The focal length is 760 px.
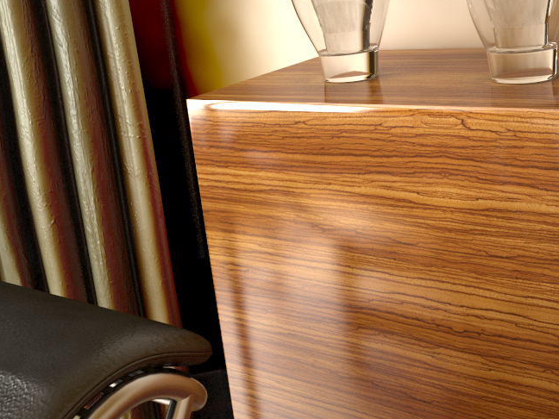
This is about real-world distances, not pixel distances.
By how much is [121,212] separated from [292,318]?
2.07ft

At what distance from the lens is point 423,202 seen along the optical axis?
0.94 meters

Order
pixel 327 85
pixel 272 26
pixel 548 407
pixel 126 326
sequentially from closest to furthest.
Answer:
pixel 126 326 → pixel 548 407 → pixel 327 85 → pixel 272 26

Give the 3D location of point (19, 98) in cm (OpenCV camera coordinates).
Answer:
(-50, -22, 149)

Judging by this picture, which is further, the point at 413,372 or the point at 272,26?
the point at 272,26

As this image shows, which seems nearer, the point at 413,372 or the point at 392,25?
the point at 413,372

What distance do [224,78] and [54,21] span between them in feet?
1.25

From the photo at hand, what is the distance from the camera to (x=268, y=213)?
3.63 feet

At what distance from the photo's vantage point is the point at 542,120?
2.68ft

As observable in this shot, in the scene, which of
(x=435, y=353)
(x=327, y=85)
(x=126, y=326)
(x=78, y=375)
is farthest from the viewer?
(x=327, y=85)

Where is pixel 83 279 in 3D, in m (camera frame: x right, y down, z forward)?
(-0.40, 0.14, 1.62)

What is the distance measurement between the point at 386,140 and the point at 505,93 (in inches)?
6.1

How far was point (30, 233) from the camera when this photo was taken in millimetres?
1639

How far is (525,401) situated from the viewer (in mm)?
954

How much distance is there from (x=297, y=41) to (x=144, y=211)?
0.46 meters

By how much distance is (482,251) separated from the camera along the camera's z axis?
0.92 m

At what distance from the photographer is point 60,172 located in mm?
1556

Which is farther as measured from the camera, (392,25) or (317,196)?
(392,25)

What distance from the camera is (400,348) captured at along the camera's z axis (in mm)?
1045

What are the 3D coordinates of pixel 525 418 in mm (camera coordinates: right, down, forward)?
(302, 254, 963)

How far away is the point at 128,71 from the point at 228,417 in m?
0.92

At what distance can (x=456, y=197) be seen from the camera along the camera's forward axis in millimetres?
913

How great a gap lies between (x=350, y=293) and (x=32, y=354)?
50cm
